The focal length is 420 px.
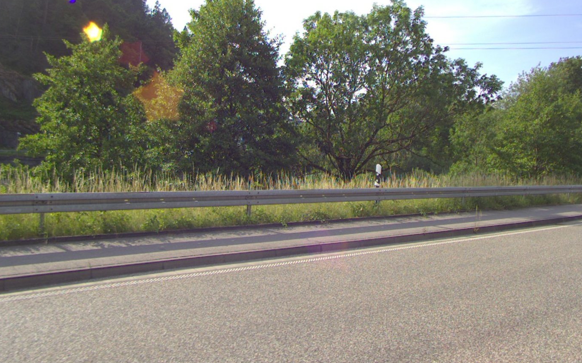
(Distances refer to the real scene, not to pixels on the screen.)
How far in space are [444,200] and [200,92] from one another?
1183 centimetres

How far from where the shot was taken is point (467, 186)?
14084 millimetres

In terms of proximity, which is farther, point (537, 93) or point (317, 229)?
point (537, 93)

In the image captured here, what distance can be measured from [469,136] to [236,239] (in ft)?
130

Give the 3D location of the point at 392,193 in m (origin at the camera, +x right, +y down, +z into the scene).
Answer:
(2.72, 0.29, 11.66)

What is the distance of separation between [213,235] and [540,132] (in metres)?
27.4

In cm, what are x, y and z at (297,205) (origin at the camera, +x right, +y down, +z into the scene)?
(14, 55, 1017)

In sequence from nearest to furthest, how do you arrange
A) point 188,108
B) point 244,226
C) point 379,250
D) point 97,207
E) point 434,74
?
point 97,207
point 379,250
point 244,226
point 188,108
point 434,74

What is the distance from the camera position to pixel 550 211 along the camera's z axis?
14.2 metres

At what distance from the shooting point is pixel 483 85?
23864 mm

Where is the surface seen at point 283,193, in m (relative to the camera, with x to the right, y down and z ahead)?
(-0.20, 0.25, 9.48)

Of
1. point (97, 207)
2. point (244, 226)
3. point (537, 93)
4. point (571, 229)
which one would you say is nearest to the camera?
point (97, 207)

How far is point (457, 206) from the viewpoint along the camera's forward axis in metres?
13.4

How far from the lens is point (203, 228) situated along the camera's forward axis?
8.22 metres

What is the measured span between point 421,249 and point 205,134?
11.7 meters

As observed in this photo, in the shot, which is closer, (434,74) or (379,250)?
(379,250)

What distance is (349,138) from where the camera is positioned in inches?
1165

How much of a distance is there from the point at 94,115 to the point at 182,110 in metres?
4.66

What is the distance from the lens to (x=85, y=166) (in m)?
21.6

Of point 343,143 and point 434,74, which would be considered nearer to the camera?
point 434,74

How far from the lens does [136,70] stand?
65.8 ft

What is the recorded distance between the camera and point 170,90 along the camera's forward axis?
20192 millimetres

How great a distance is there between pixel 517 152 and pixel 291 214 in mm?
31332
